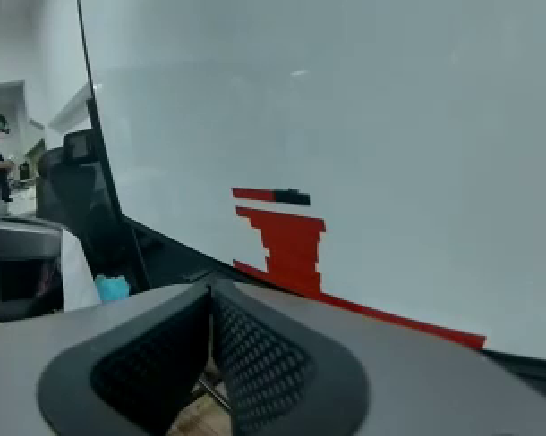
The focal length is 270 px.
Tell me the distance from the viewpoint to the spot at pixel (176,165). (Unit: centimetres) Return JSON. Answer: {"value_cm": 35.1}
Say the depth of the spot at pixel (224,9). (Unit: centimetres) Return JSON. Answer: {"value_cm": 19.5}
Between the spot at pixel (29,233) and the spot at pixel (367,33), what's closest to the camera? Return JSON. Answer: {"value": "spot at pixel (367,33)"}
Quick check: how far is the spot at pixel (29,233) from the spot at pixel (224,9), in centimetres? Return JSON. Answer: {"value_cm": 27.3}
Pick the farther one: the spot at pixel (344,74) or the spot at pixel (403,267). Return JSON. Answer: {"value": "spot at pixel (403,267)"}
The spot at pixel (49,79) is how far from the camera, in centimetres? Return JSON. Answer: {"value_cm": 192.8}
